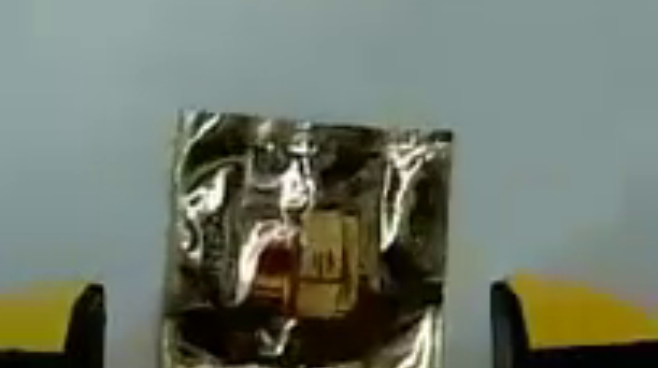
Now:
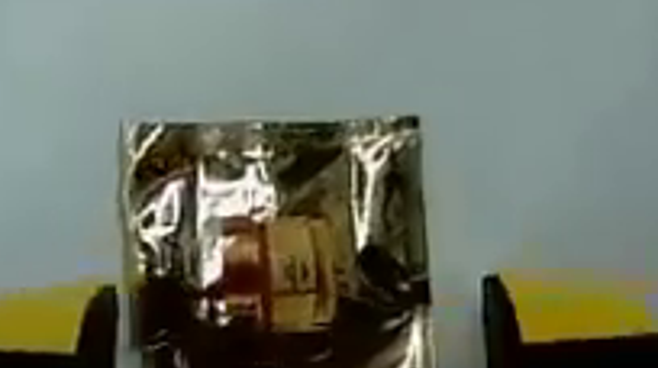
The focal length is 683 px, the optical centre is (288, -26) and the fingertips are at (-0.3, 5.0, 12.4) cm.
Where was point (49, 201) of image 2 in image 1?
[95, 177]
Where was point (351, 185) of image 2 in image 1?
[384, 187]
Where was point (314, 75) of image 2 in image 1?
[359, 80]
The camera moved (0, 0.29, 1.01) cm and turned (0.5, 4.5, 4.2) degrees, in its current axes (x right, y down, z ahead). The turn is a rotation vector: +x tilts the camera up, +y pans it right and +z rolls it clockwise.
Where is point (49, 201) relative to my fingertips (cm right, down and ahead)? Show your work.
Same point in image 1: (95, 177)
Lens distortion: too large to triangulate
Estimated depth ≈ 13.1 cm
Right of the camera ≈ -5.0 cm
Down from the camera ≈ 4.7 cm
Offset = (right, down, depth) − fingertips = (-5.0, 4.7, 13.1) − (-0.3, 5.0, 12.4) = (-4.7, -0.3, 0.7) cm
Between the fingers? maybe
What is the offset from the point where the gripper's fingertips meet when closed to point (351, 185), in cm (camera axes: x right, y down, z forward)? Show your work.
Same point in image 1: (384, 187)
Lens distortion: small
With the camera's turn undone = (384, 187) rotated by (-0.5, -4.5, -4.2) degrees = (345, 186)
Parallax in x = 345 − 351 = -6 px, too small to triangulate
Estimated depth ≈ 13.3 cm
Right of the camera ≈ 1.3 cm
Down from the camera ≈ 4.3 cm
Offset = (right, down, depth) − fingertips = (1.3, 4.3, 13.3) − (-0.3, 5.0, 12.4) = (1.6, -0.7, 0.9) cm
Between the fingers? maybe
